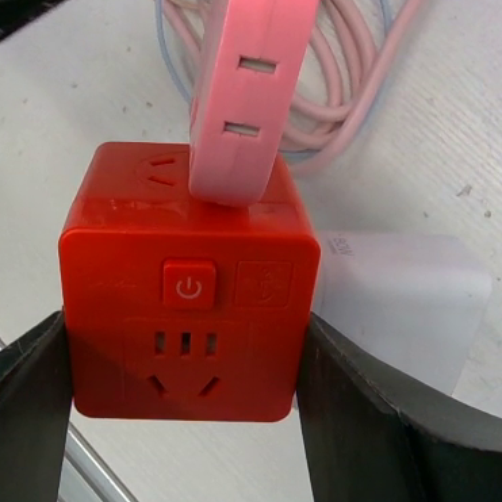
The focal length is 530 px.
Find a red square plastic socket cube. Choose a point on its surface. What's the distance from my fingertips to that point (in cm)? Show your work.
Where the fingertips would meet: pixel (185, 322), depth ≈ 14.9 cm
Red square plastic socket cube: pixel (187, 291), depth ≈ 12.0 cm
Forward = object depth − fingertip depth = 12.0 − 14.9 = -2.9 cm
Right of the fingertips ≈ 0.1 cm
Down from the fingertips ≈ -1.1 cm
Distance = √(forward² + right² + down²) = √((-2.9)² + 0.1² + (-1.1)²) = 3.1 cm
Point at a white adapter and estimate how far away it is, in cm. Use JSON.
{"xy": [425, 298], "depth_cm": 18.2}
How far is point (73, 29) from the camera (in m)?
0.310
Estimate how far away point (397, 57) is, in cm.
25.4
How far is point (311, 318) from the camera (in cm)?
13.2
